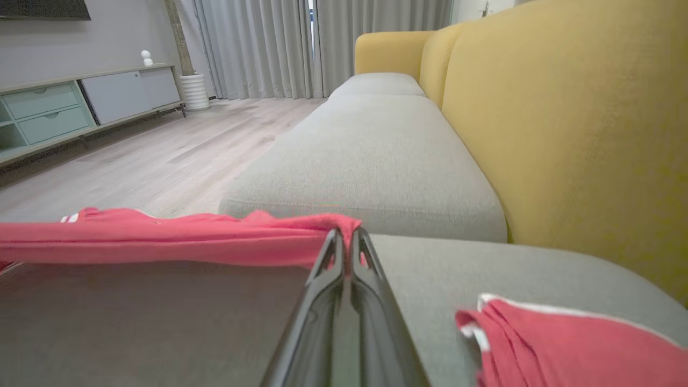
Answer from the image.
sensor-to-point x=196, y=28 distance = 3117 mm
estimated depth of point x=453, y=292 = 244 mm
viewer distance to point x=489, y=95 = 642 mm
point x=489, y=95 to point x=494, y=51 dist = 119 mm
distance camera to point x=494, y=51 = 649 mm
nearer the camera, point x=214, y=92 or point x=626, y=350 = Point x=626, y=350
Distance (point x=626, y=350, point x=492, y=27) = 862 mm
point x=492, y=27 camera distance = 720 mm
